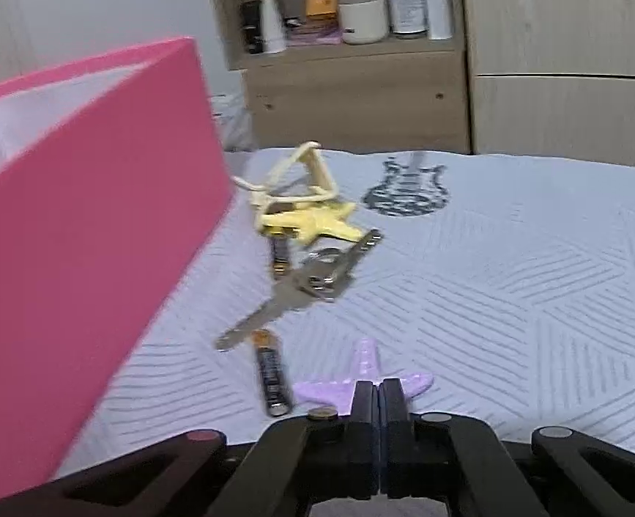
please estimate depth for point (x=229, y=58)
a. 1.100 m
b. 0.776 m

a

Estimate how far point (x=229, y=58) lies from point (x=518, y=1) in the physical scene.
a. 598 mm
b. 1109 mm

a

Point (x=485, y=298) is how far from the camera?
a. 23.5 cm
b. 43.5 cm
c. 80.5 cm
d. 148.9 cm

a

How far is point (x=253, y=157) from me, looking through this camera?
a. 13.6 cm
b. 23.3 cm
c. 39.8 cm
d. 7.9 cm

c

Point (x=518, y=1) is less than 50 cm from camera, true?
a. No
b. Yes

a

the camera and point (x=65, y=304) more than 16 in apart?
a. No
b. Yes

a

